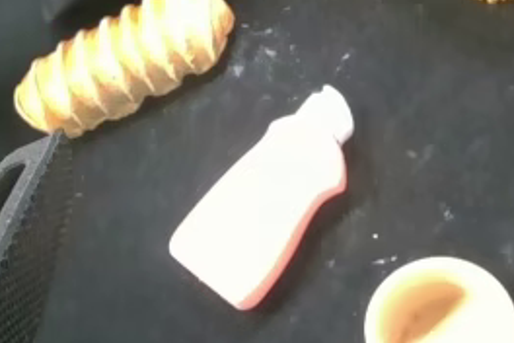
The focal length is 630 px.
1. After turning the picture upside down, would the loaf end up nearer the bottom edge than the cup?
yes
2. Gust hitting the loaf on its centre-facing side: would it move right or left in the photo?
left
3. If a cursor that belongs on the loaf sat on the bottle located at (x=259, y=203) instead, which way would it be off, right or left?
right
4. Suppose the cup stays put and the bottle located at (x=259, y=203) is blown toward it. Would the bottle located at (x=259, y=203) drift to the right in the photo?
yes
